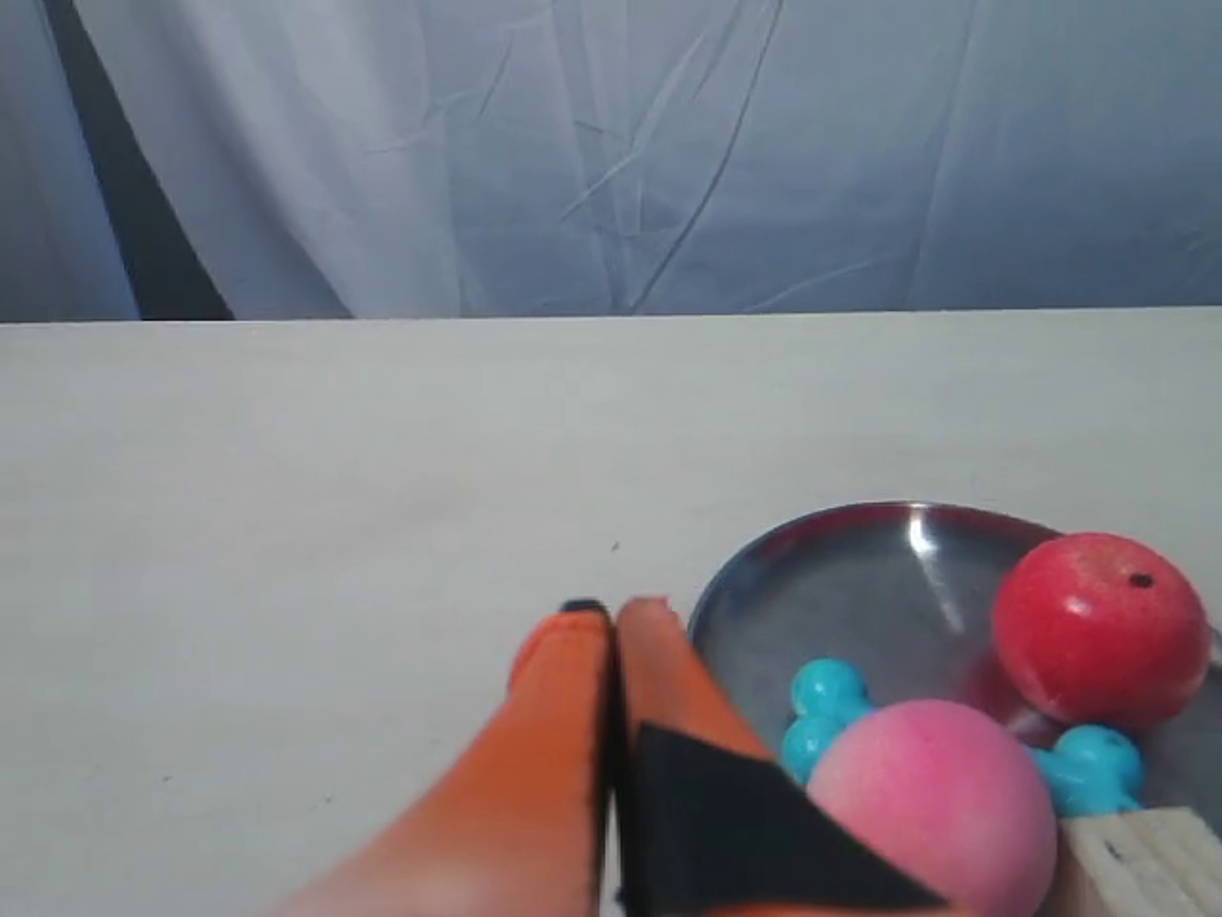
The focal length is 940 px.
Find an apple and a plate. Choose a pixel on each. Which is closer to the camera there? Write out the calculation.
Apple: at (1100, 629), depth ≈ 35.6 cm
Plate: at (884, 587), depth ≈ 44.8 cm
Depths: 35.6 < 44.8
Closer to the camera: apple
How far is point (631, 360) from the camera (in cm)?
62.1
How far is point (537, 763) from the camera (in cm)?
7.9
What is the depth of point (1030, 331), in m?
0.67
